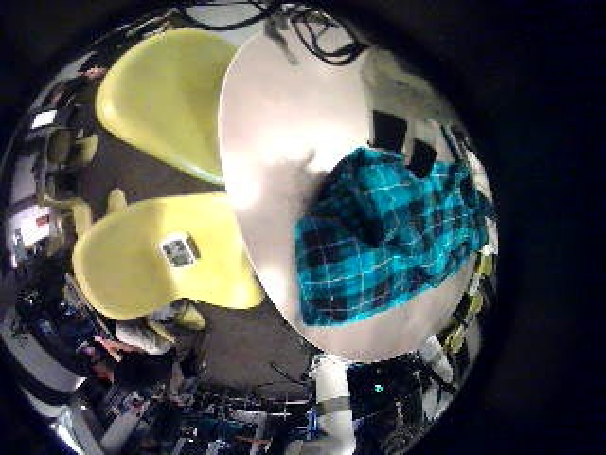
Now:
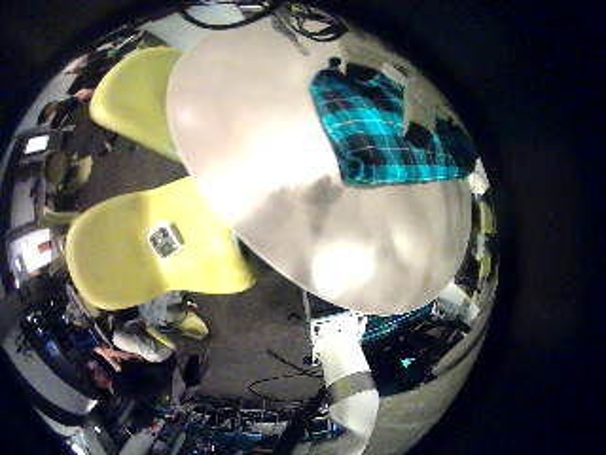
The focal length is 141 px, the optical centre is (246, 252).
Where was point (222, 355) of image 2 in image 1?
[216, 347]
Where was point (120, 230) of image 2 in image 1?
[132, 239]
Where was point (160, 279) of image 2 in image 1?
[170, 286]
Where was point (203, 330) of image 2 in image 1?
[201, 323]
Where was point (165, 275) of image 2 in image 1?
[176, 283]
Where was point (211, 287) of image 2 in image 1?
[221, 301]
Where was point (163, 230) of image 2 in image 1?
[179, 242]
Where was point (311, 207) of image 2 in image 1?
hidden
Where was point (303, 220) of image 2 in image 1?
hidden
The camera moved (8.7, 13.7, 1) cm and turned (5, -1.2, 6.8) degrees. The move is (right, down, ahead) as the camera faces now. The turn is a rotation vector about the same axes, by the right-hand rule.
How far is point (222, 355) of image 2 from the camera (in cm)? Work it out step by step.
Same point in image 1: (216, 347)
Lens distortion: too large to triangulate
Depth ~ 144.8 cm
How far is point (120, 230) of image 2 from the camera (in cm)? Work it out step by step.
Same point in image 1: (132, 239)
Lens distortion: too large to triangulate
Depth ~ 46.4 cm
